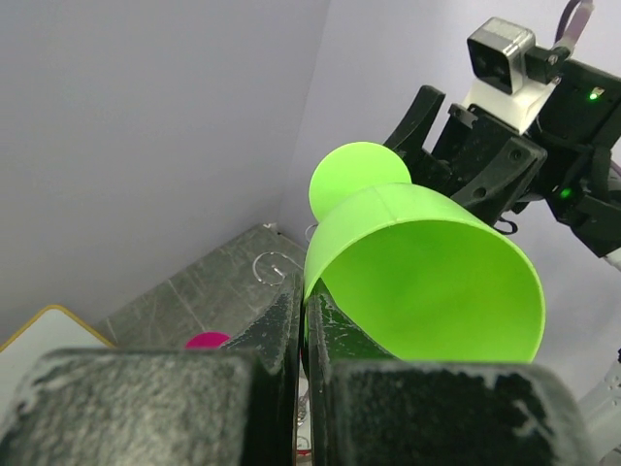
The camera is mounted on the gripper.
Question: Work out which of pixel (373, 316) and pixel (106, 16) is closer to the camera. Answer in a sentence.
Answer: Between pixel (373, 316) and pixel (106, 16), the one closer to the camera is pixel (373, 316).

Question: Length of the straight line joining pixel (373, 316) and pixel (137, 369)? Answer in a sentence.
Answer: The straight-line distance between pixel (373, 316) and pixel (137, 369) is 16.2 centimeters.

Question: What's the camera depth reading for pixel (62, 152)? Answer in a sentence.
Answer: By my estimate, pixel (62, 152) is 49.1 centimeters from the camera.

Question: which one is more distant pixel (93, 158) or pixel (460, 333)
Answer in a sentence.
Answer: Comparing pixel (93, 158) with pixel (460, 333), the object at greater depth is pixel (93, 158).

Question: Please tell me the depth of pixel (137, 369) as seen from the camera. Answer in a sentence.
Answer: The estimated depth of pixel (137, 369) from the camera is 3.3 centimeters.

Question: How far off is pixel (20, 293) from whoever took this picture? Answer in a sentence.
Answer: Pixel (20, 293) is at a depth of 54.8 centimeters.

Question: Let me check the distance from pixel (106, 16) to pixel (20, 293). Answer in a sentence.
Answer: distance from pixel (106, 16) to pixel (20, 293) is roughly 40.2 centimeters

